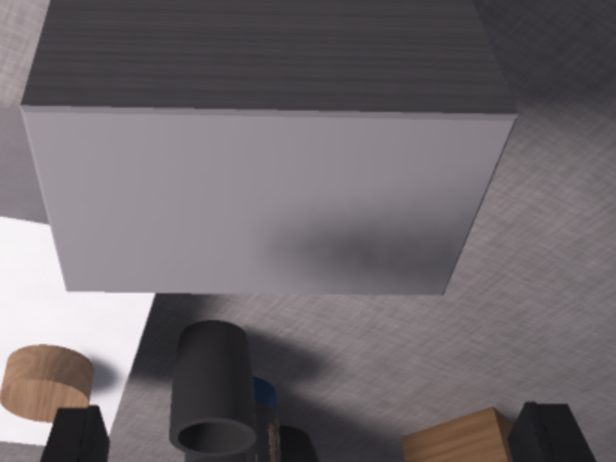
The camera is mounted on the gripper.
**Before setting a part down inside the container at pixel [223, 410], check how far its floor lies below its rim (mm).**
50

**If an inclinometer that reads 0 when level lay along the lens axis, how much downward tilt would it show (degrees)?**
41

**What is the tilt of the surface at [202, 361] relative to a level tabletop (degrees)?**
87

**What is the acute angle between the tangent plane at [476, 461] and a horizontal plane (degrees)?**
90

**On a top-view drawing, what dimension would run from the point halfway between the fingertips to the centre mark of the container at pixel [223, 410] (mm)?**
196

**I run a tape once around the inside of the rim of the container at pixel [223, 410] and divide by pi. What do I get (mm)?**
33

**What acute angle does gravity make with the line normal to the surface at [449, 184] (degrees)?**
0

